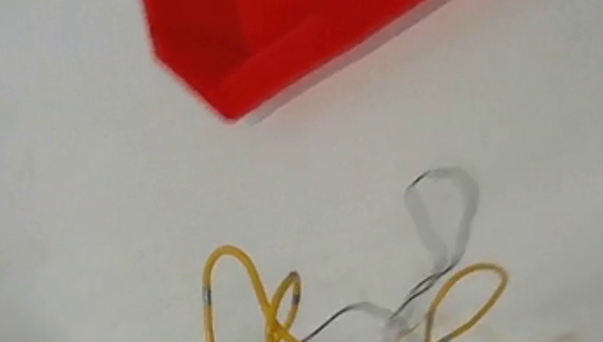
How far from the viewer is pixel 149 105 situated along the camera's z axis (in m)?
0.611

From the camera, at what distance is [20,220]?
72.9cm

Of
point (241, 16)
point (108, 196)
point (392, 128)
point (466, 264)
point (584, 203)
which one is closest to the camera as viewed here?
point (584, 203)

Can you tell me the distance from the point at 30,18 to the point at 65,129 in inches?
4.83

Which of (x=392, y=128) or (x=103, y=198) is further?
(x=103, y=198)

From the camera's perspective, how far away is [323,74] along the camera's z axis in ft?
1.636

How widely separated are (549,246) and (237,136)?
0.798 feet

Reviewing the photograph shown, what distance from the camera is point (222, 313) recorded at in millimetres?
546

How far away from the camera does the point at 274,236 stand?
1.702ft

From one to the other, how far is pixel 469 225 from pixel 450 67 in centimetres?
9.2

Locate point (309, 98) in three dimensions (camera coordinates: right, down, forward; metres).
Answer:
(0.004, -0.047, 0.506)

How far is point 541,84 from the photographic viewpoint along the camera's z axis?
1.327 ft

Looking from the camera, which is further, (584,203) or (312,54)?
(312,54)

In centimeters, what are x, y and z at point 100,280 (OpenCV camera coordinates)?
(-17.5, 9.3, 64.0)

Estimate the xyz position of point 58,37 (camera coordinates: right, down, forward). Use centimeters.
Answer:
(-22.0, -11.8, 69.9)

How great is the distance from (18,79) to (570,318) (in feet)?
1.863

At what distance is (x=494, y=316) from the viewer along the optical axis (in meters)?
0.412

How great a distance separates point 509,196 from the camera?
411mm

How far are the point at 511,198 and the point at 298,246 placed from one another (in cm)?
15.5

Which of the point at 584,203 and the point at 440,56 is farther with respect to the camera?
the point at 440,56

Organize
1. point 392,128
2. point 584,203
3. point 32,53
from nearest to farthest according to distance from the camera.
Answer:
1. point 584,203
2. point 392,128
3. point 32,53

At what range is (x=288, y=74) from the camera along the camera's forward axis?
1.580 feet

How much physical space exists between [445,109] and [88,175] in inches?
13.76
